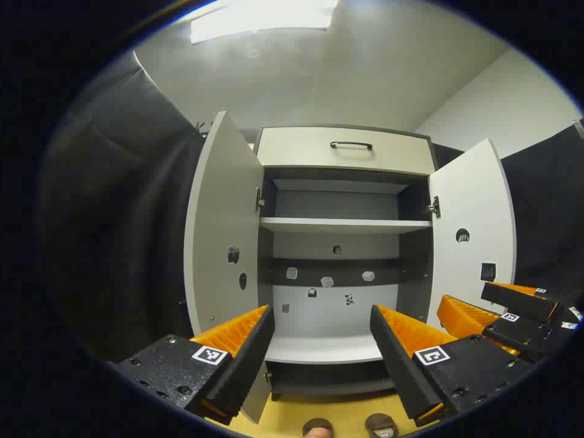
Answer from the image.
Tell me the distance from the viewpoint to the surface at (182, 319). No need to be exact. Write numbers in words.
seventy-two centimetres

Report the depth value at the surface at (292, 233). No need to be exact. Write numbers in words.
sixty-nine centimetres

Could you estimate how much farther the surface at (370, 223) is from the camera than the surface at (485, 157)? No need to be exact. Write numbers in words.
twenty-six centimetres

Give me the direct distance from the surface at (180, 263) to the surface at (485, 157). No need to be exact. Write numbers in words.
one hundred thirteen centimetres

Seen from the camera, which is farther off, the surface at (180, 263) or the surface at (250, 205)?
the surface at (180, 263)

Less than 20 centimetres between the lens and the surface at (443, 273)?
no

